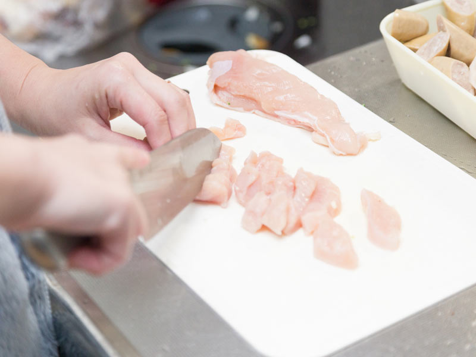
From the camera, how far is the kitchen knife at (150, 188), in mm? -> Somewhere near 787 millimetres.
